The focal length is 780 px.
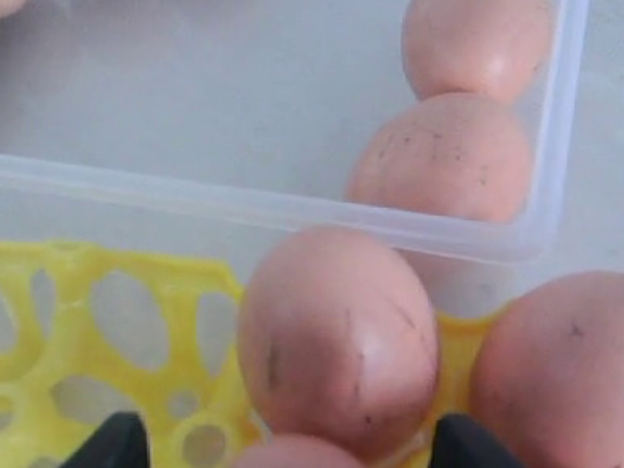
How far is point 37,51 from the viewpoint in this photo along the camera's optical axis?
309 millimetres

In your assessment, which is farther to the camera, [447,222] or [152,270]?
[152,270]

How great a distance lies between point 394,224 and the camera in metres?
0.168

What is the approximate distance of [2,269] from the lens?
8.22 inches

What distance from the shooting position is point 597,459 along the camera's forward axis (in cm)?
13.4

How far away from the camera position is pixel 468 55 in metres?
0.217

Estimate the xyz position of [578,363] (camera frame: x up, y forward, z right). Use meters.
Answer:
(-0.022, 0.135, 0.045)

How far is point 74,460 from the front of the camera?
0.321 feet

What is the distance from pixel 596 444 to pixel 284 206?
80mm

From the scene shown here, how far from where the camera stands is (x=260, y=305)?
15.1cm

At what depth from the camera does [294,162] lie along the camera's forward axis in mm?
260

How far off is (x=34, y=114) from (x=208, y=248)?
0.098 metres

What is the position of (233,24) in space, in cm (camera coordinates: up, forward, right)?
(8.0, 30.3, -3.0)

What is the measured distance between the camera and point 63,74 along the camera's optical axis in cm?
30.0

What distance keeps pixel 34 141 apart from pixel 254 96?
0.081 meters

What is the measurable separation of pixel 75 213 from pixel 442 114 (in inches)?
4.96

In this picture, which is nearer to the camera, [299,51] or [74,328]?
[74,328]

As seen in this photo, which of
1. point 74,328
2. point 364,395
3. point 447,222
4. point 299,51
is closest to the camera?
point 364,395

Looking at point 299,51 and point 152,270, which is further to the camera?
point 299,51

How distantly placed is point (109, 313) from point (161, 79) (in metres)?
0.116

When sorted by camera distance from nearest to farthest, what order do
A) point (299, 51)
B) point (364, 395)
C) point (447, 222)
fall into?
point (364, 395), point (447, 222), point (299, 51)

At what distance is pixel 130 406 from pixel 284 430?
64 mm

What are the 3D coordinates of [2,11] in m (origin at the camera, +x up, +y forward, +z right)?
(0.083, 0.298, -0.116)
